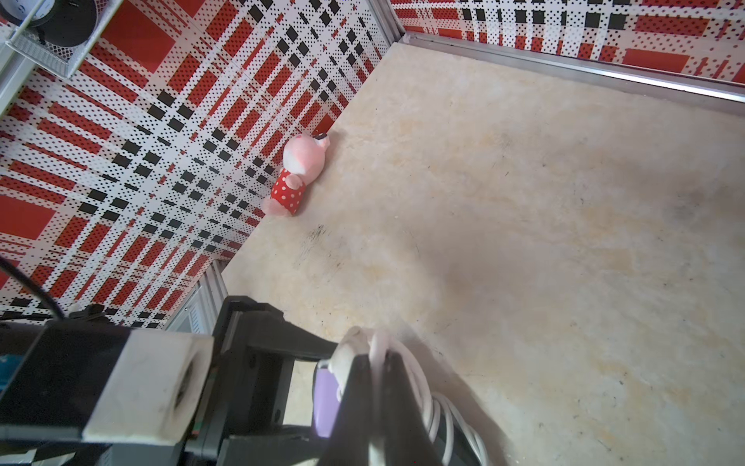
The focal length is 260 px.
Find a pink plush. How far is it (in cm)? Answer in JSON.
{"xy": [304, 156], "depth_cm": 55.6}
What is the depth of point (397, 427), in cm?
6.3
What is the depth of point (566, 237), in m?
0.329
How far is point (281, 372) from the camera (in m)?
0.186
